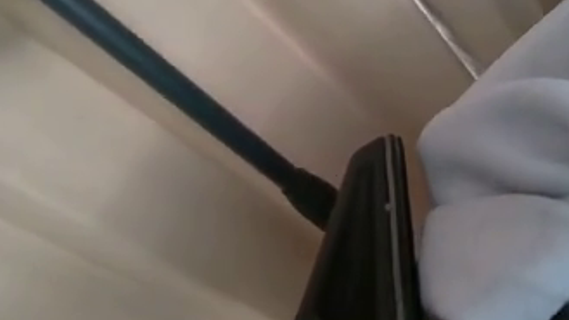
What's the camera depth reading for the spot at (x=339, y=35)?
620 millimeters
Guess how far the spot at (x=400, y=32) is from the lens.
626 millimeters
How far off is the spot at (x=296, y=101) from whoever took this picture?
660 millimeters
